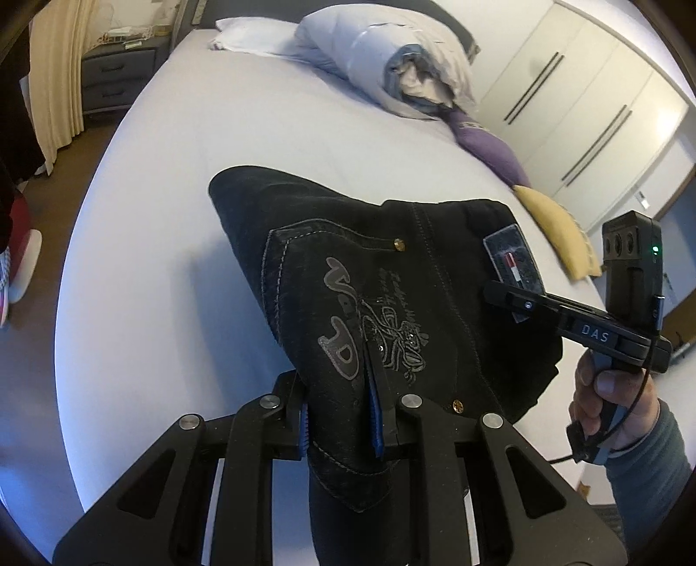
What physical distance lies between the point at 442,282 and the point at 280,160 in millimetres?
270

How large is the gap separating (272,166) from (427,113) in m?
0.747

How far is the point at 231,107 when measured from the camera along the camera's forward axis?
36.5cm

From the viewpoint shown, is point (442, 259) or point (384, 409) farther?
point (442, 259)

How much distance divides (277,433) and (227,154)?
0.339 m

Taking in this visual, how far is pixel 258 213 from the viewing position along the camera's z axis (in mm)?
139

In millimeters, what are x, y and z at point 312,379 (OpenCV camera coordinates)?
(-10, 32, 84)

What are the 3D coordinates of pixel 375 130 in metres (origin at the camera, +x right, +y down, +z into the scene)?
(0.075, -0.339, 0.533)

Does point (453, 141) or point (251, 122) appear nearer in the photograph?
point (251, 122)

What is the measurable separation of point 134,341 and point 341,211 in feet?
0.591

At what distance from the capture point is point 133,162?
0.229 meters

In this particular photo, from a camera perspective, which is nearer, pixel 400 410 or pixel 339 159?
pixel 400 410

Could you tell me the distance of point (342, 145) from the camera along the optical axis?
0.429m

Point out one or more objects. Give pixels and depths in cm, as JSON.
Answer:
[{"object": "rolled duvet", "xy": [391, 65], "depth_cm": 52.9}]

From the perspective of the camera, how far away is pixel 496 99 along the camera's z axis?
1635mm

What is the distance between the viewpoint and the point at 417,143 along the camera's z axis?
605mm

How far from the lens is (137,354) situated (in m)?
0.153

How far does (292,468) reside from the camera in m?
0.161
